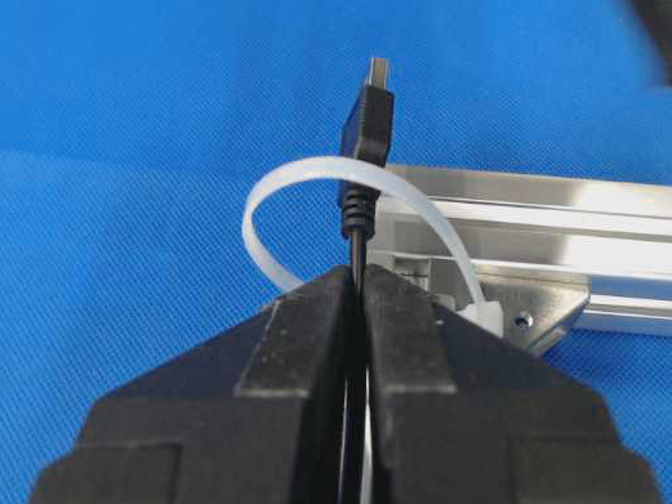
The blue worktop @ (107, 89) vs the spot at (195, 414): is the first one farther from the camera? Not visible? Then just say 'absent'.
yes

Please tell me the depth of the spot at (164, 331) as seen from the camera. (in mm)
around 215 mm

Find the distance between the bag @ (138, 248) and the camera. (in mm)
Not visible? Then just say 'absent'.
absent

